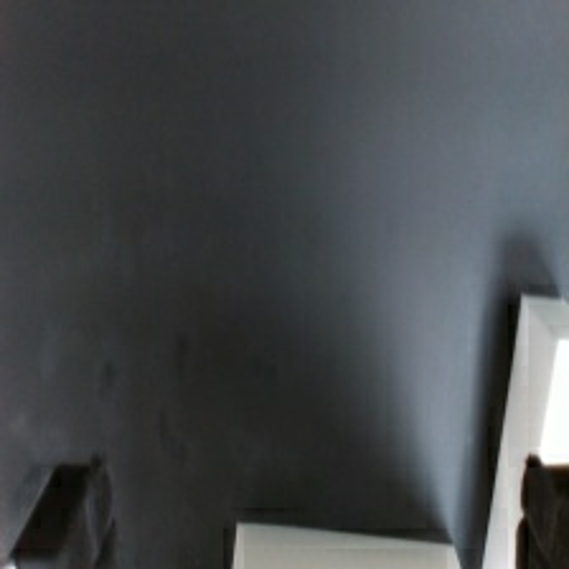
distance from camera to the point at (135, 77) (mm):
180
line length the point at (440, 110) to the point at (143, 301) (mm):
150
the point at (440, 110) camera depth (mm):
181
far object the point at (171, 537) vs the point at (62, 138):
point at (171, 537)
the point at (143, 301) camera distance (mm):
200
